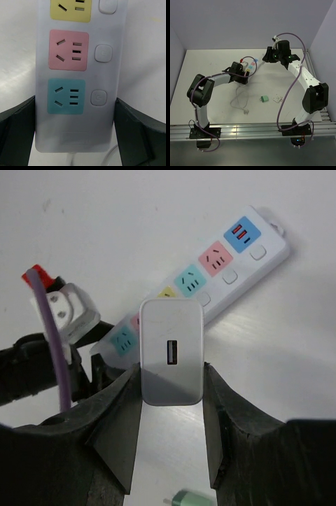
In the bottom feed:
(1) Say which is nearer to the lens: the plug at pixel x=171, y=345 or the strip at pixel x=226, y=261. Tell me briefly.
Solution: Looks like the plug.
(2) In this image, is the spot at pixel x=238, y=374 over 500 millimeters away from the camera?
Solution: No.
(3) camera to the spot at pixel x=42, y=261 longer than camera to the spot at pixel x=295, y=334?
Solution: Yes.
